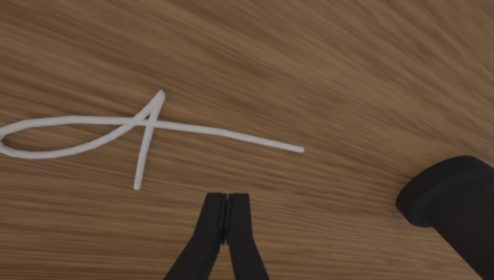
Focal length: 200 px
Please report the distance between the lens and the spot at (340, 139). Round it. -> 16 centimetres.
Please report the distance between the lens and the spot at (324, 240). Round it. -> 25 centimetres.
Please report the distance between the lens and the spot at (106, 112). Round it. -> 12 centimetres.
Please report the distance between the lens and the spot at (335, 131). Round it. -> 15 centimetres.
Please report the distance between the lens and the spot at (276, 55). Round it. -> 12 centimetres.
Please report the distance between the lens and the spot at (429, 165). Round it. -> 19 centimetres.
